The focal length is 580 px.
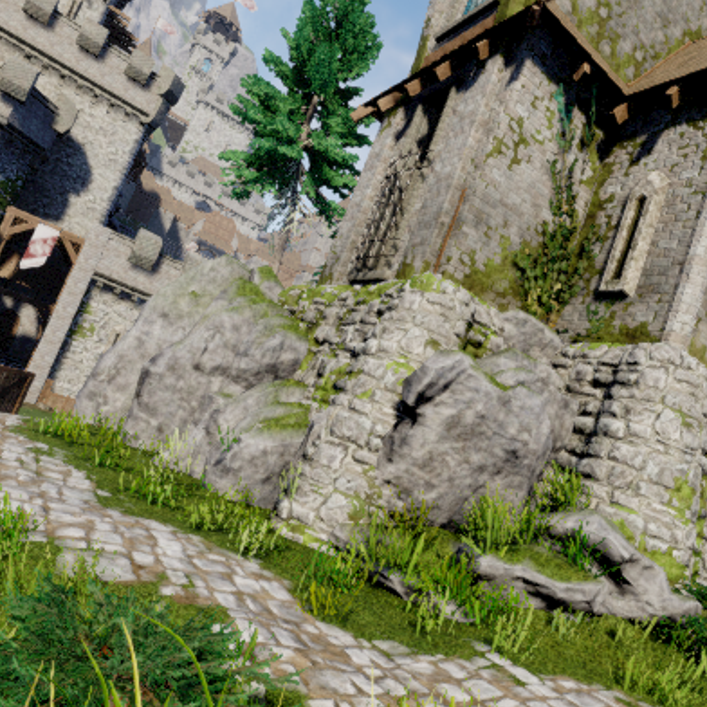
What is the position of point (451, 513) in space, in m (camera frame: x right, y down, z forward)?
(1.54, 2.48, 8.74)

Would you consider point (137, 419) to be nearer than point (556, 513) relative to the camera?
No

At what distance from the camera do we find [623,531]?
7943 millimetres

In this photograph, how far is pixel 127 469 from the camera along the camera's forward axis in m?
10.2

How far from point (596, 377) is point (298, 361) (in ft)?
21.1

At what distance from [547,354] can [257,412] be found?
5.87 metres

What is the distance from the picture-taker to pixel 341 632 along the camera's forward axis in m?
5.64

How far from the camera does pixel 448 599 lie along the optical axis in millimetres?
6775

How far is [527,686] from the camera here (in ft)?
16.6

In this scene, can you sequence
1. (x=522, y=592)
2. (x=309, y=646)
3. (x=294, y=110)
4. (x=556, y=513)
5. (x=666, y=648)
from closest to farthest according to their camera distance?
(x=309, y=646) < (x=666, y=648) < (x=522, y=592) < (x=556, y=513) < (x=294, y=110)

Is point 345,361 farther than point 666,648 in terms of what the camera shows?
Yes

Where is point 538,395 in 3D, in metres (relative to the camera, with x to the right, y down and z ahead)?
(2.87, 0.66, 8.65)

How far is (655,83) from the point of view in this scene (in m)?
12.0

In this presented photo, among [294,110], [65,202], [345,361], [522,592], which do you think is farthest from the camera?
[65,202]

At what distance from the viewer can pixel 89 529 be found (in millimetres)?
6118

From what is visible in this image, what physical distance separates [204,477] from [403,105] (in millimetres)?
10911

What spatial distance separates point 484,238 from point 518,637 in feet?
25.3

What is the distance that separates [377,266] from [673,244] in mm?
6767

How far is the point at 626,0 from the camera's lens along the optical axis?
42.8ft

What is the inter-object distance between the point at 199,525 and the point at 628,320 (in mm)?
8456

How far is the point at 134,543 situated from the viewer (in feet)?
20.0

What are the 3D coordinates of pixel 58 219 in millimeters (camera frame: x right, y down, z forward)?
(-19025, -8661, 40216)
